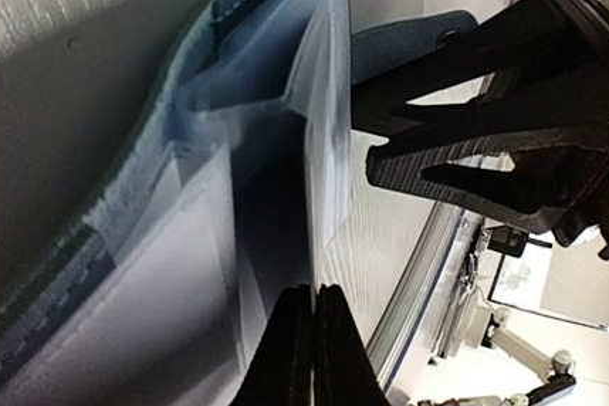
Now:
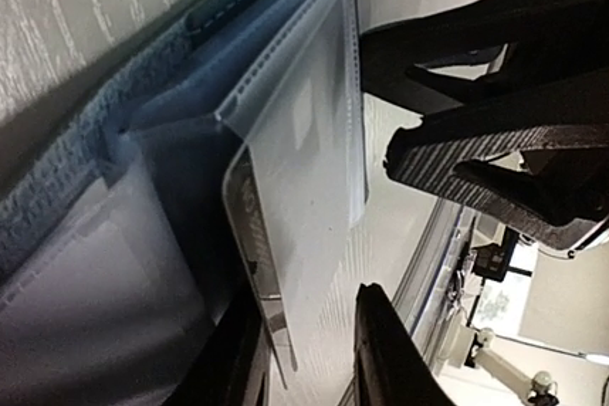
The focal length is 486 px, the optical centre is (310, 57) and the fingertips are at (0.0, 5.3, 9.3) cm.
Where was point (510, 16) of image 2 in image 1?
[478, 54]
